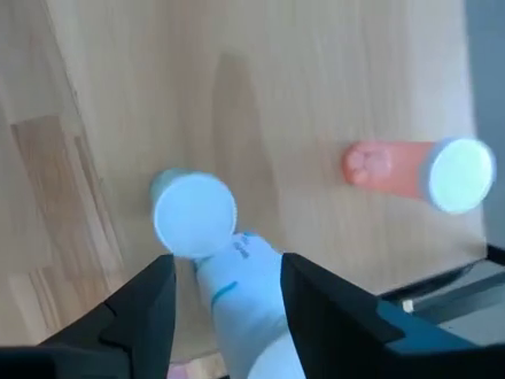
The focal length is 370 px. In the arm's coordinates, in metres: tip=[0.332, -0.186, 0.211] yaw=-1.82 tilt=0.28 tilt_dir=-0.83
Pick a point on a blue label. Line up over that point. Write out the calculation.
Blue label: pixel (240, 306)
Going straight down, the gripper lands at: (227, 259)
Error right in the picture: about 0.004 m
Error up in the picture: about -0.015 m
Picture right, in the arm's axes = (cos(yaw), sin(yaw)) = (cos(-1.82), sin(-1.82)) = (-0.247, -0.969)
Picture up, in the arm's axes = (-sin(yaw), cos(yaw)) = (0.969, -0.247)
Move = error right * picture right + error up * picture up = 0.004 * (-0.247, -0.969) + (-0.015) * (0.969, -0.247) = (-0.016, 0.000) m
Goal = tip + move = (0.332, -0.186) + (-0.016, 0.000) = (0.316, -0.186) m
Distance to move = sqrt((-0.016)^2 + 0.000^2) = 0.016 m
Lined up before moving (within 0.02 m)? 0.016 < 0.02, so yes
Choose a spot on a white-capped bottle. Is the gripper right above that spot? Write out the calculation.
White-capped bottle: pixel (194, 211)
Going straight down, the gripper lands at: (227, 259)
Error right in the picture: about -0.011 m
Error up in the picture: about 0.015 m
Picture right, in the arm's axes = (cos(yaw), sin(yaw)) = (cos(-1.82), sin(-1.82)) = (-0.247, -0.969)
Picture up, in the arm's axes = (-sin(yaw), cos(yaw)) = (0.969, -0.247)
Move = error right * picture right + error up * picture up = -0.011 * (-0.247, -0.969) + 0.015 * (0.969, -0.247) = (0.017, 0.007) m
Goal = tip + move = (0.332, -0.186) + (0.017, 0.007) = (0.349, -0.179) m
Distance to move = sqrt(0.017^2 + 0.007^2) = 0.018 m
Lined up (within 0.02 m)? 0.018 < 0.02, so yes
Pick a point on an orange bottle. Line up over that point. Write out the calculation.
Orange bottle: pixel (416, 173)
Going straight down, the gripper lands at: (227, 259)
Error right in the picture: about 0.075 m
Error up in the picture: about 0.025 m
Picture right, in the arm's axes = (cos(yaw), sin(yaw)) = (cos(-1.82), sin(-1.82)) = (-0.247, -0.969)
Picture up, in the arm's axes = (-sin(yaw), cos(yaw)) = (0.969, -0.247)
Move = error right * picture right + error up * picture up = 0.075 * (-0.247, -0.969) + 0.025 * (0.969, -0.247) = (0.006, -0.079) m
Goal = tip + move = (0.332, -0.186) + (0.006, -0.079) = (0.338, -0.265) m
Distance to move = sqrt(0.006^2 + (-0.079)^2) = 0.079 m
Lined up before moving (within 0.02 m)? 0.079 >= 0.02, so no
